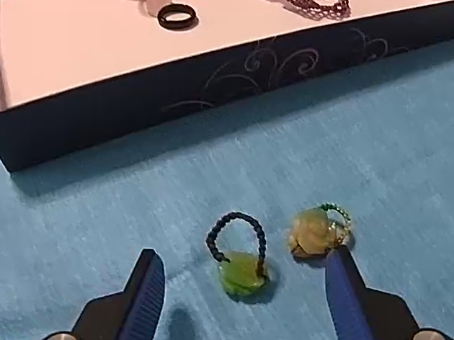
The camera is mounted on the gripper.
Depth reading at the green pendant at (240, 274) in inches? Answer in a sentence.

That's 5 inches.

